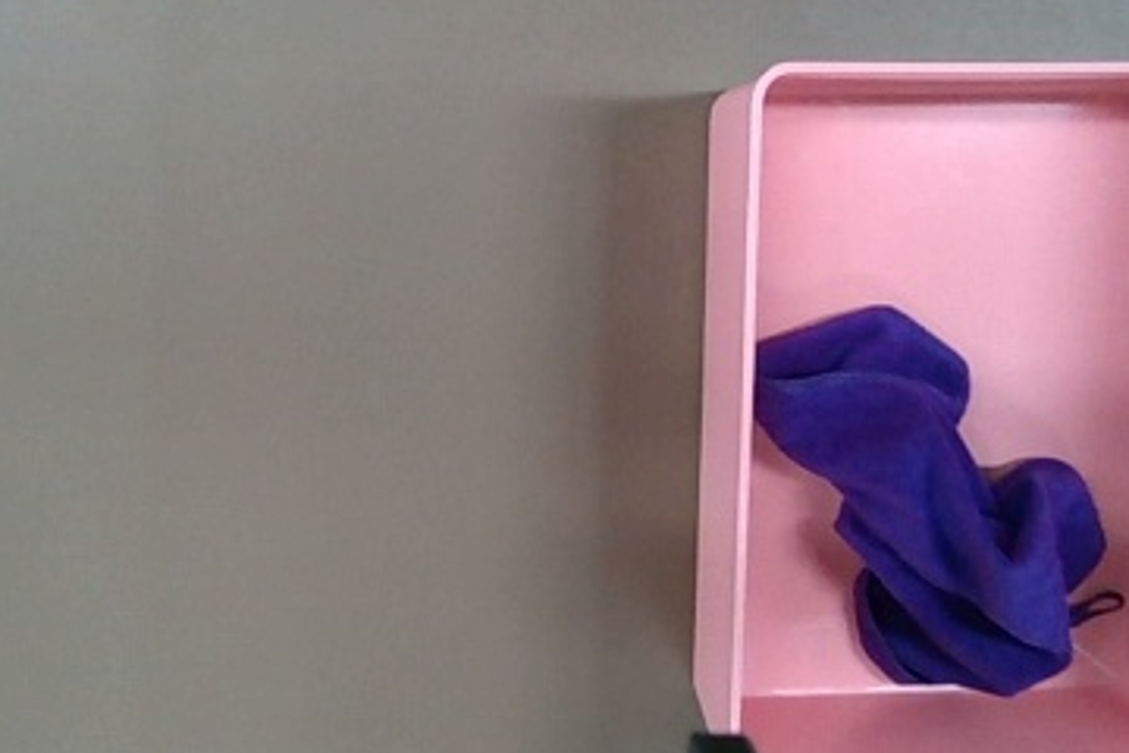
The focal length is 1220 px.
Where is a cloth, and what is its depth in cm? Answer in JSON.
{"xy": [932, 500], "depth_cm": 53.4}
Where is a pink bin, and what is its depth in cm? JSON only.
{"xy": [713, 409], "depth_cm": 55.2}
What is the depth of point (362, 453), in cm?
58.5
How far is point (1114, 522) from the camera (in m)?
0.599
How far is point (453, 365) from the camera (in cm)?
57.8
